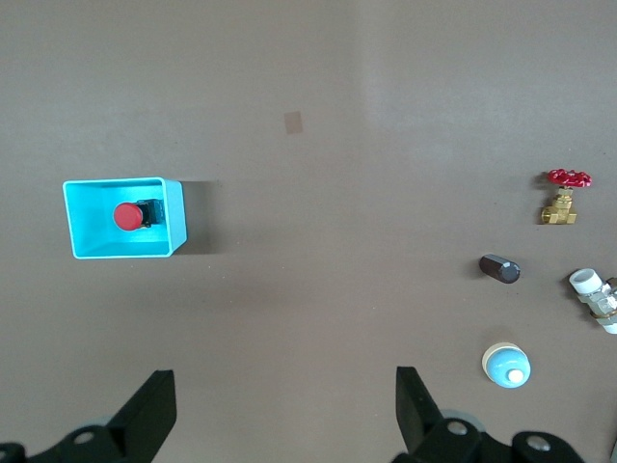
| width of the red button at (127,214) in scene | 3.8 centimeters |
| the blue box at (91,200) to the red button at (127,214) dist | 9.5 centimeters |
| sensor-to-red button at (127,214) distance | 49.2 centimeters |
